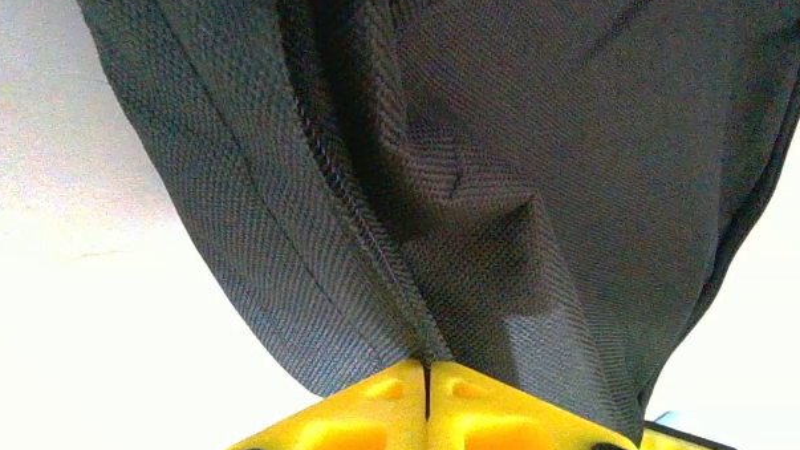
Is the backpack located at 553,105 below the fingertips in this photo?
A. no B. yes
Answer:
A
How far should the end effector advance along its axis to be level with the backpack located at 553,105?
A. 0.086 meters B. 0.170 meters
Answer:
A
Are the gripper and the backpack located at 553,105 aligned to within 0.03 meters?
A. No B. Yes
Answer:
A
